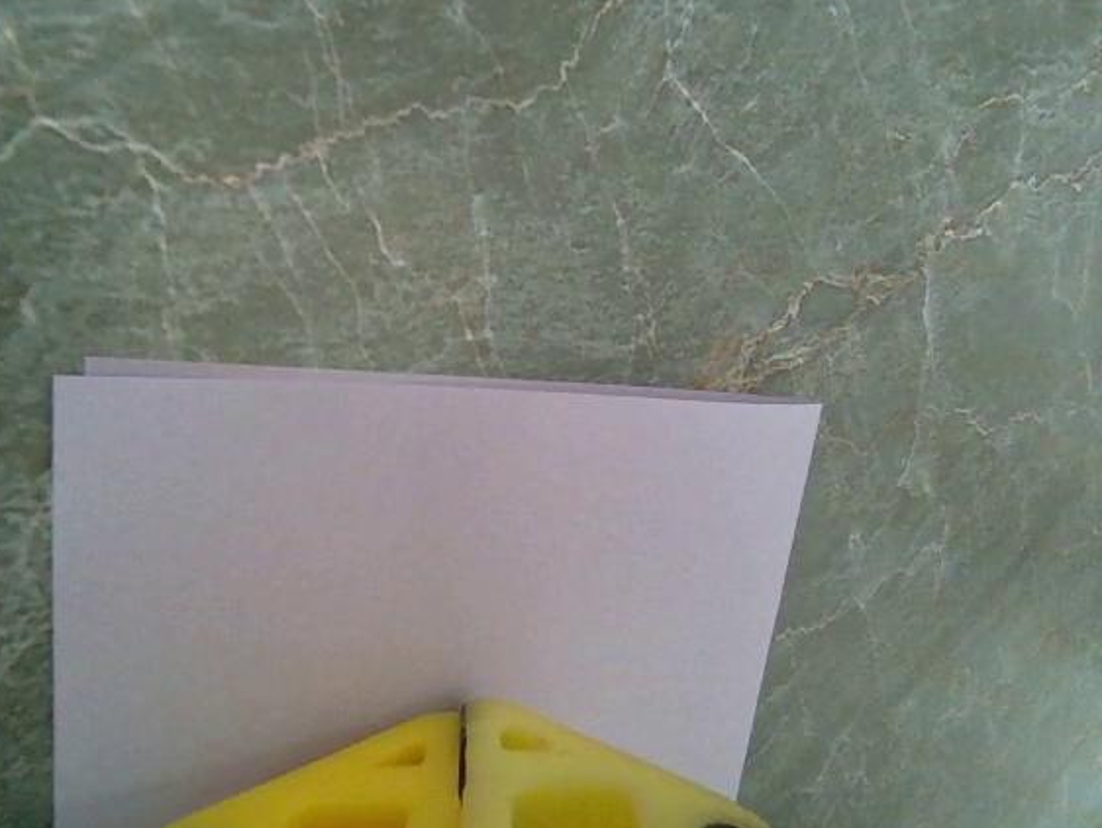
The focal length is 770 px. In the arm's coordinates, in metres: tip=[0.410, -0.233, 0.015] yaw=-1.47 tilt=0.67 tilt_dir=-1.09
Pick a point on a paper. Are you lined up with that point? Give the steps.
Paper: at (302, 562)
Where the gripper would land if it went straight down: (470, 739)
Offset right in the picture ≈ -0.020 m
Offset up in the picture ≈ 0.028 m
Picture right, in the arm's axes = (cos(yaw), sin(yaw)) = (cos(-1.47), sin(-1.47)) = (0.101, -0.995)
Picture up, in the arm's axes = (-sin(yaw), cos(yaw)) = (0.995, 0.101)
Move = offset right * picture right + offset up * picture up = -0.020 * (0.101, -0.995) + 0.028 * (0.995, 0.101) = (0.026, 0.023) m
Target = tip + move = (0.410, -0.233) + (0.026, 0.023) = (0.436, -0.210) m
Length of the move = sqrt(0.026^2 + 0.023^2) = 0.035 m
Lined up (within 0.02 m)? 0.035 >= 0.02, so no
